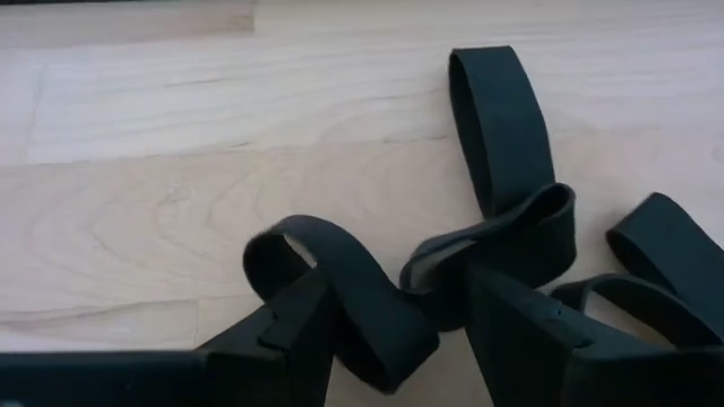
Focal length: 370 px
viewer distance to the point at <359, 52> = 12.4 cm
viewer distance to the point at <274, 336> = 6.2 cm
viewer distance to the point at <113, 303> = 10.6 cm
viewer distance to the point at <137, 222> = 11.2 cm
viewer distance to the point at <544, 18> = 12.6 cm
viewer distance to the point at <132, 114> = 12.1 cm
